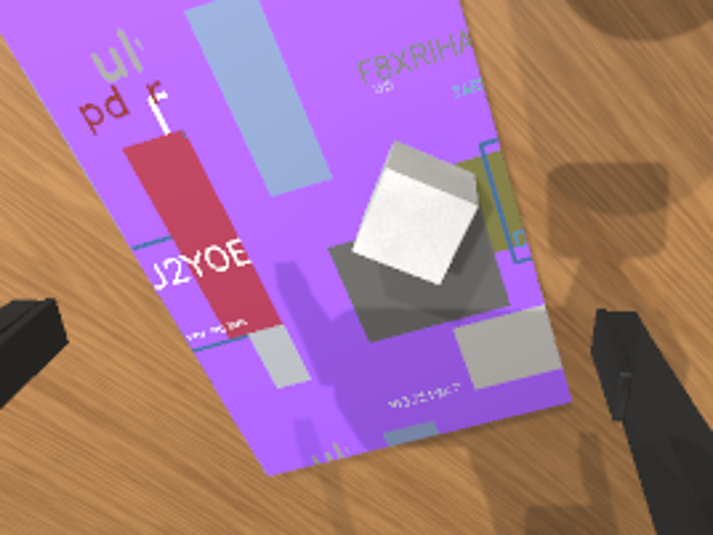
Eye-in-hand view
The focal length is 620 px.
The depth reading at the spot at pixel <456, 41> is 19.3 cm.
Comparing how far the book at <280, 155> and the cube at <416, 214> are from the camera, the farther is the book.
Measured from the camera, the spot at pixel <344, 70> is 20.3 cm away.
